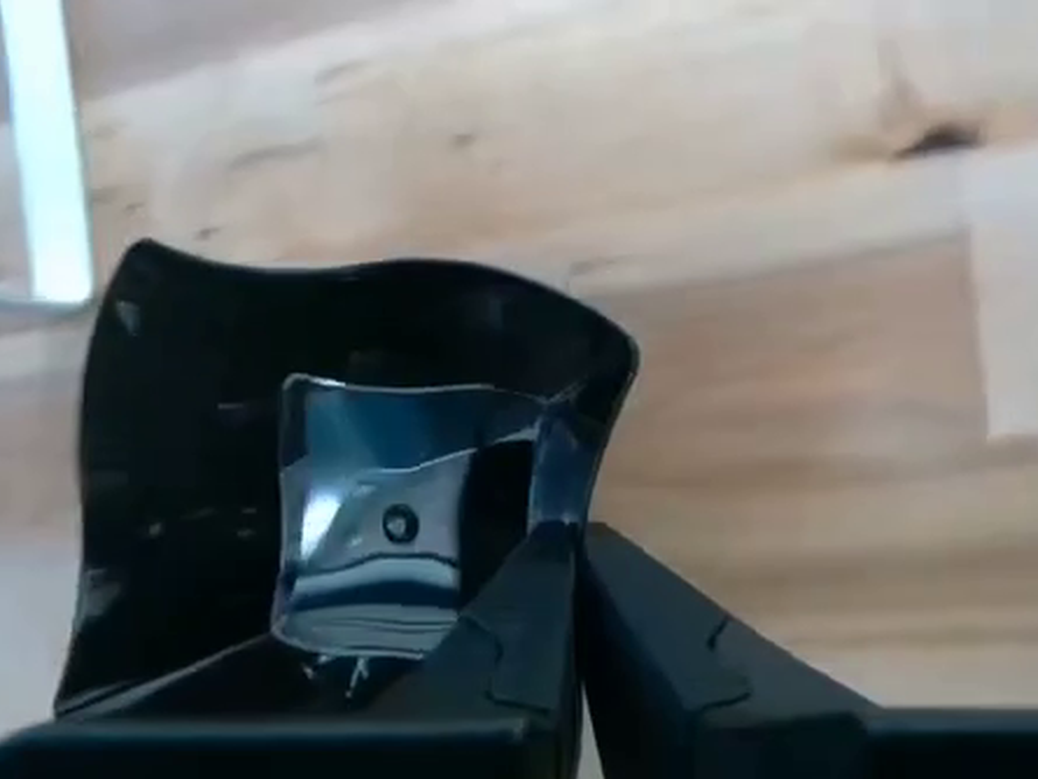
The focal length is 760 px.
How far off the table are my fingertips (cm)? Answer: 2.5 centimetres
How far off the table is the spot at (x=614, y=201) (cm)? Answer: 0.0 centimetres
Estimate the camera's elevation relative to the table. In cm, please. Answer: 13.2 centimetres
